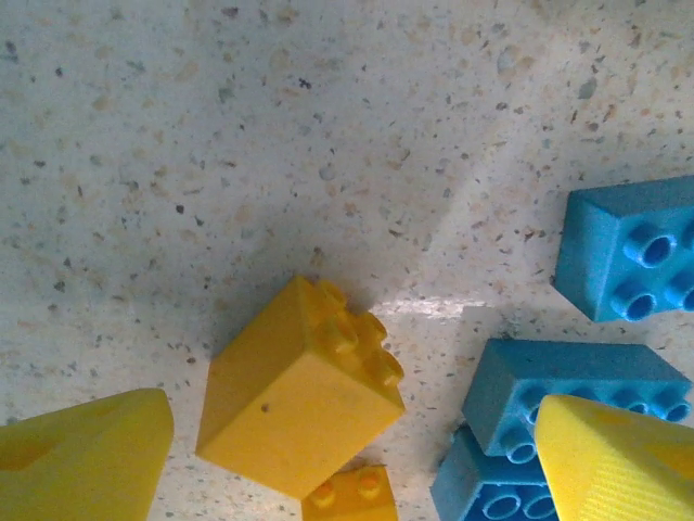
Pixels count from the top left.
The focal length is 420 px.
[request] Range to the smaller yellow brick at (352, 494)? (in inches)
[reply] 5.6
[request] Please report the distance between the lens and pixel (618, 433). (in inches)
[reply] 2.8
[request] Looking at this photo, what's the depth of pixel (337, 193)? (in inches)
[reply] 4.1
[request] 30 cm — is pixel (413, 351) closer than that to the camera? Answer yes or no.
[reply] Yes
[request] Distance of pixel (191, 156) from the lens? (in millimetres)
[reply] 95
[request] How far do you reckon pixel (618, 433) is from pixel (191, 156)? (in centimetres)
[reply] 9.9
